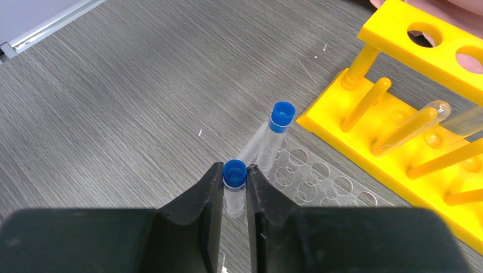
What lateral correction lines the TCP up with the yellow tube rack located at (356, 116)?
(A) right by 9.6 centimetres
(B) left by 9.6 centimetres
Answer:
A
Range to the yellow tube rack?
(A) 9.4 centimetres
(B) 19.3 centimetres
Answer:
B
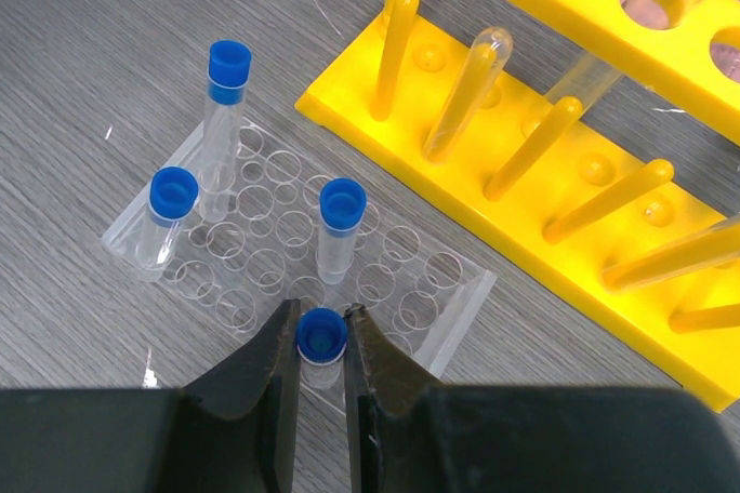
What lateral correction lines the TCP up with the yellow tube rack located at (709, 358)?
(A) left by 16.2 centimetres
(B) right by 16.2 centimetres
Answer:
B
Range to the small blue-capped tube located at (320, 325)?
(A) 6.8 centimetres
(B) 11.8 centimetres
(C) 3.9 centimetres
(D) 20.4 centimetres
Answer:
B
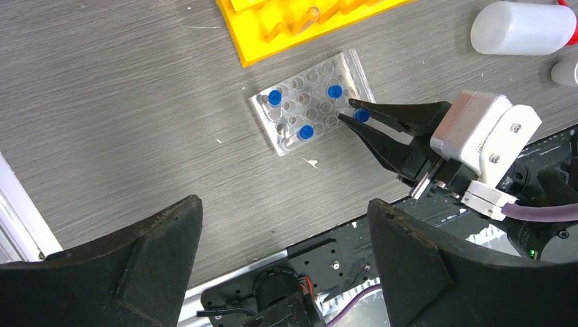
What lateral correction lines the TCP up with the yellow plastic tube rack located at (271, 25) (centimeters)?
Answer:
left by 1.6 centimetres
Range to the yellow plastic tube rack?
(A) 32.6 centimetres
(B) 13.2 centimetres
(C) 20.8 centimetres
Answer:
A
